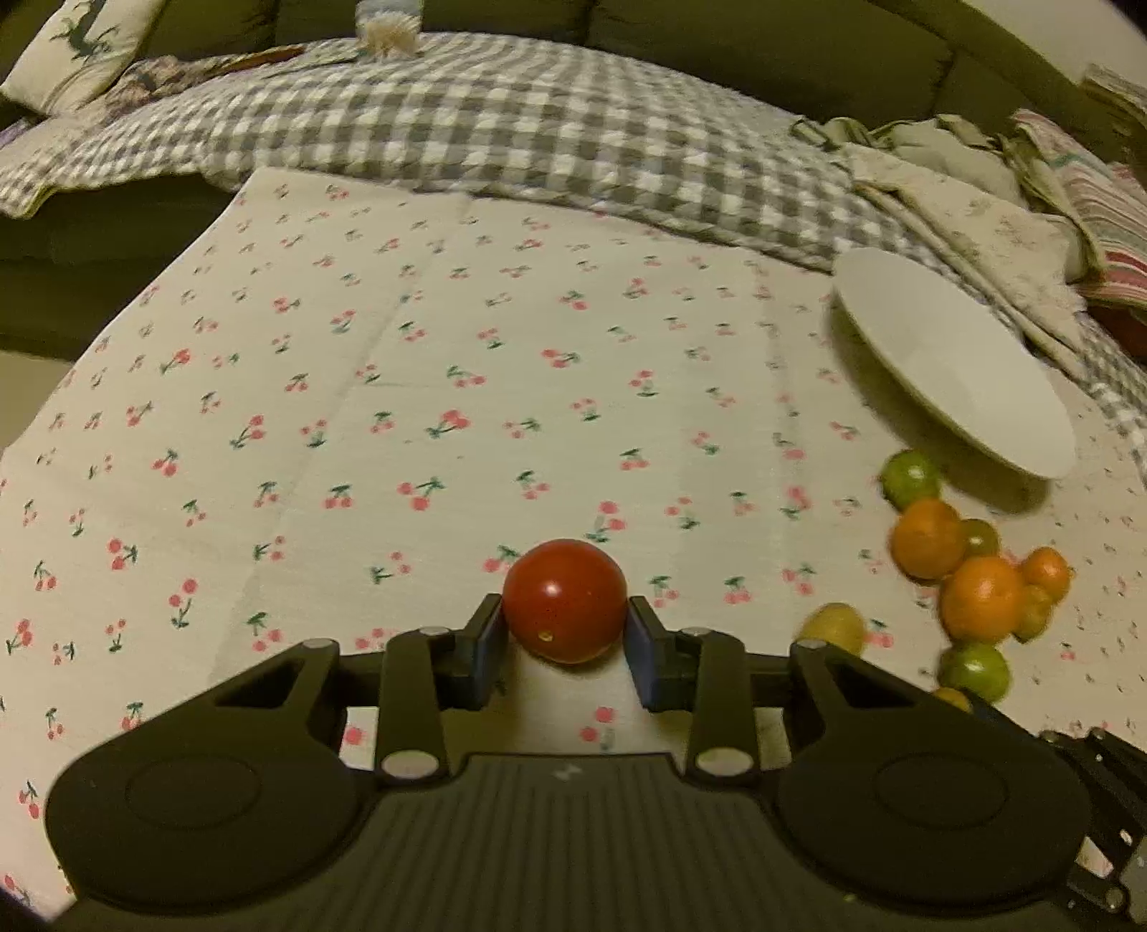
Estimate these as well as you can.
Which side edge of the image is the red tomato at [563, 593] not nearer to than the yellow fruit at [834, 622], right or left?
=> right
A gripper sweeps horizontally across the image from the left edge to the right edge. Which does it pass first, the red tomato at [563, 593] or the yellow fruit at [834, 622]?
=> the red tomato
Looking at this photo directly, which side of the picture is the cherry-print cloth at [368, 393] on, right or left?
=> left
